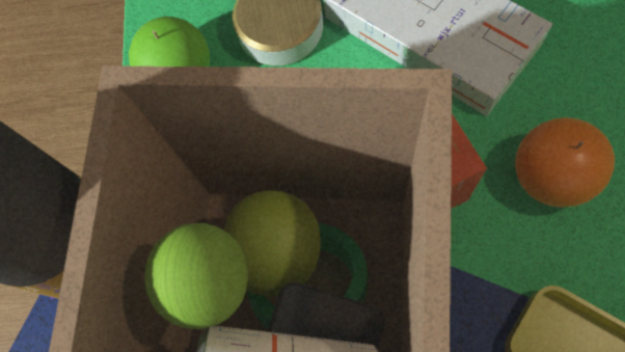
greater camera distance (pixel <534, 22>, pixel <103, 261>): Pixel <534, 22>.
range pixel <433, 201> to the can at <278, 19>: 31.9 centimetres.
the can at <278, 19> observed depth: 56.5 centimetres.
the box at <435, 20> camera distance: 54.9 centimetres.
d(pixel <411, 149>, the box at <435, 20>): 19.0 centimetres.
